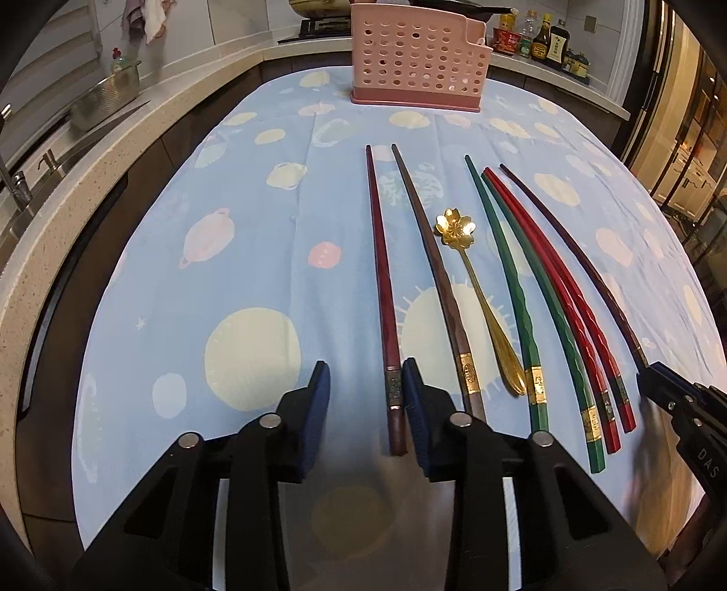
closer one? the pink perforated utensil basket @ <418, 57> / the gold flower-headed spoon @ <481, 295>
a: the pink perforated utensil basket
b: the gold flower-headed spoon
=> b: the gold flower-headed spoon
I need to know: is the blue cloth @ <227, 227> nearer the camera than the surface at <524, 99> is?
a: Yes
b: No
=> a: Yes
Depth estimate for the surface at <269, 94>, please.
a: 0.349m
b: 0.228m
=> a: 0.349m
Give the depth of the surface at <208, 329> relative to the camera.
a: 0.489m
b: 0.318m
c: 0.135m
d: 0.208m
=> c: 0.135m
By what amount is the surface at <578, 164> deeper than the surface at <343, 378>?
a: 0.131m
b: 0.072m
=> a: 0.131m
